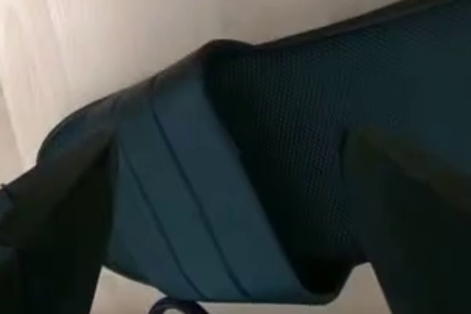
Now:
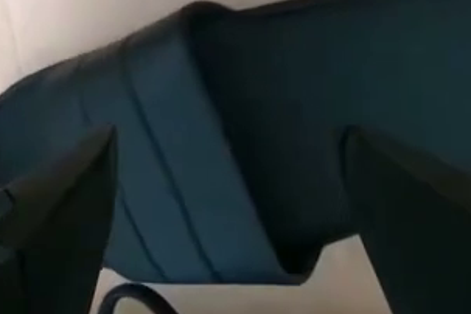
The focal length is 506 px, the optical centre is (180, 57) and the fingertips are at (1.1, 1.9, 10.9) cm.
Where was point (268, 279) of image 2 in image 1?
[292, 298]
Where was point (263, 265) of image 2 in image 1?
[286, 284]
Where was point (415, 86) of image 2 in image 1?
[430, 111]
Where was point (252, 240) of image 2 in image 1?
[274, 261]
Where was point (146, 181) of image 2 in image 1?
[177, 206]
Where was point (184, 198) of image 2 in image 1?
[210, 221]
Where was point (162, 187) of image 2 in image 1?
[191, 211]
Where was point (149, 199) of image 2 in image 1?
[180, 223]
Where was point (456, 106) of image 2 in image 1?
out of view
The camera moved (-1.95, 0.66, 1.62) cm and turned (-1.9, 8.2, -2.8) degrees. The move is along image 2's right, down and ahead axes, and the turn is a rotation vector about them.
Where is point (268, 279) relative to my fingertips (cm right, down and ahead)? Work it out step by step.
Same point in image 1: (292, 298)
Lens distortion: small
With the camera's turn undone = (292, 298) rotated by (1.9, -8.2, 2.8) degrees = (206, 277)
Disparity in x = 206 − 268 = -62 px
Pixels from centre = 206 − 180 = 26 px
Depth = (focal length × move right − pixels from centre × move ahead) ÷ disparity = (506 × (-1.95) − 26 × 1.62) ÷ (-62) = (-986.7 − 42.12) ÷ (-62) = -1028.82 ÷ (-62) = 16.6 cm
Right of the camera = (x − centre x) × depth ÷ focal length = (268 − 180) × 16.6 ÷ 506 = 2.9 cm
Down from the camera = (y − centre y) × depth ÷ focal length = (279 − 57) × 16.6 ÷ 506 = 7.3 cm
Offset = (right, down, depth) − fingertips = (2.9, 7.3, 16.6) − (1.1, 1.9, 10.9) = (1.8, 5.4, 5.7) cm
Between the fingers? no
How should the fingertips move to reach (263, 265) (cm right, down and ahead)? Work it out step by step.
Same point in image 1: (286, 284)
Lens distortion: small
With the camera's turn undone = (286, 284) rotated by (1.9, -8.2, 2.8) degrees = (201, 263)
Disparity in x = 201 − 263 = -62 px
Pixels from centre = 201 − 180 = 21 px
Depth = (focal length × move right − pixels from centre × move ahead) ÷ disparity = (506 × (-1.95) − 21 × 1.62) ÷ (-62) = (-986.7 − 34.02) ÷ (-62) = -1020.72 ÷ (-62) = 16.5 cm
Right of the camera = (x − centre x) × depth ÷ focal length = (263 − 180) × 16.5 ÷ 506 = 2.7 cm
Down from the camera = (y − centre y) × depth ÷ focal length = (265 − 57) × 16.5 ÷ 506 = 6.8 cm
Offset = (right, down, depth) − fingertips = (2.7, 6.8, 16.5) − (1.1, 1.9, 10.9) = (1.6, 4.9, 5.6) cm
Between the fingers? no
